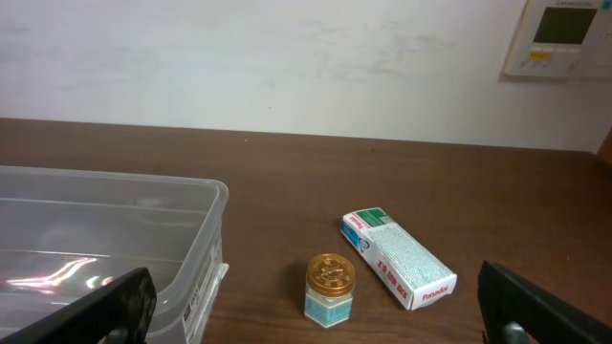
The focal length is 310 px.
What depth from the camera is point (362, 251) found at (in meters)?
0.33

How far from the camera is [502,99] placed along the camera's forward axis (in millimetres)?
574

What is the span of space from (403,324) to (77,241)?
0.33 m

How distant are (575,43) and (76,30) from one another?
853mm

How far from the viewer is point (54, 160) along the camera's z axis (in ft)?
1.61

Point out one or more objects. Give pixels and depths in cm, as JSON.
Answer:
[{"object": "wall panel", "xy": [560, 35], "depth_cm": 50.5}]

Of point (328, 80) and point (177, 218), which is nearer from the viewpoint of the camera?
point (177, 218)

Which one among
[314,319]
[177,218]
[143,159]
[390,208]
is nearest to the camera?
[314,319]

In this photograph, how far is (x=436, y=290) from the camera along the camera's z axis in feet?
0.91

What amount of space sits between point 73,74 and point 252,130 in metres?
0.35

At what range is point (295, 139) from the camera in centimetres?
60.0

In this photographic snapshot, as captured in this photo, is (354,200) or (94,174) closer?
(94,174)

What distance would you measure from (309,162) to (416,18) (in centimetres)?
29.8

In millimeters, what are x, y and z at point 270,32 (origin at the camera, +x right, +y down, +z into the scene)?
(-57, -240, 532)

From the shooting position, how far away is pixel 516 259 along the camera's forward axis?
34.8cm

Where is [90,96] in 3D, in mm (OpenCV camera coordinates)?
(-419, -146, 606)

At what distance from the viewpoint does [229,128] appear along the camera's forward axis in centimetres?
62.7

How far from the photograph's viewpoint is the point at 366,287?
30.5 cm
